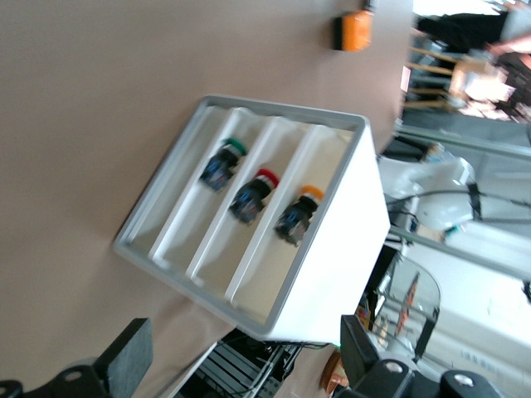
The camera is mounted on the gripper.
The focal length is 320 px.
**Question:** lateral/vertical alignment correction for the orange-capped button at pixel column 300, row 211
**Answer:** Right: 5.2 cm, up: 2.9 cm.

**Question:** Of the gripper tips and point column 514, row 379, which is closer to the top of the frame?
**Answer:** The gripper tips.

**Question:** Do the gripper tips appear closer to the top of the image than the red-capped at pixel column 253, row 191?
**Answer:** No.

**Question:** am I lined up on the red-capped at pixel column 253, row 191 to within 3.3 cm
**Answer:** No.

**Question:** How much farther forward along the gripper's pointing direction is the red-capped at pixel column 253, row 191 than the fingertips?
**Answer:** ~27.3 cm.

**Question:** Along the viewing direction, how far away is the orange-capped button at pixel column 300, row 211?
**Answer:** ~41.6 cm.

